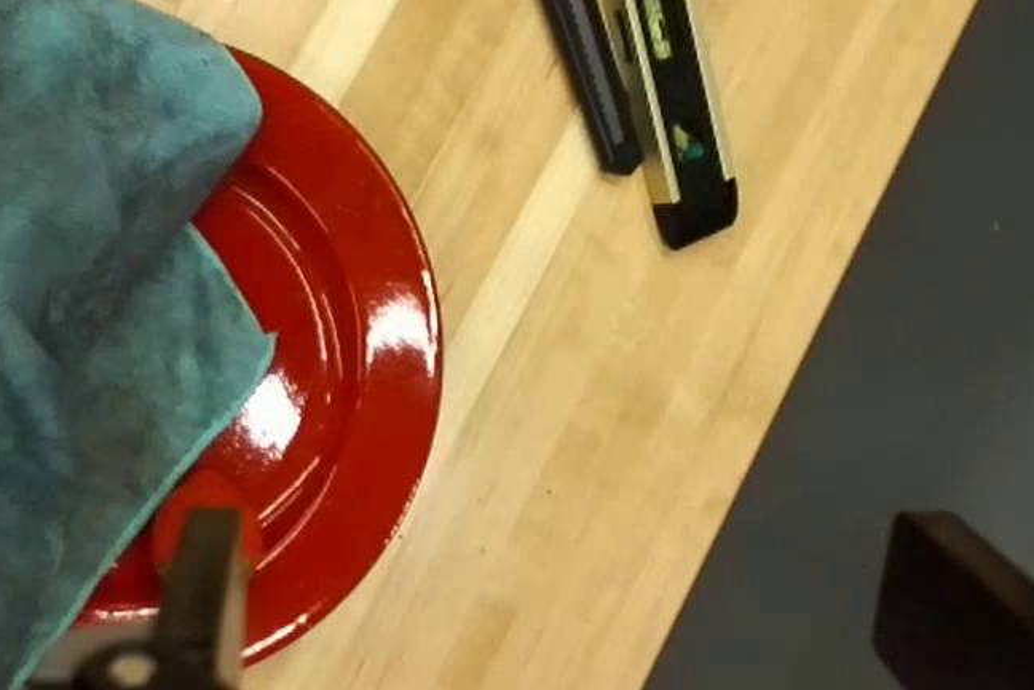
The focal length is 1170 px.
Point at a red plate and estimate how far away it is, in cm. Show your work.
Pixel: (305, 219)
Opposite edges: (292, 639), (332, 109)
Span in pixels = √((332 − 292)² + (639 − 109)²) = 532 px
Actual span ≈ 21.8 cm
Depth = focal length × actual span / span in pixels = 1170 × 21.8 / 532 = 47.9 cm
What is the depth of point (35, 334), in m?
0.417
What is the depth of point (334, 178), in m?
0.481
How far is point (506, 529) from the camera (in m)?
0.561
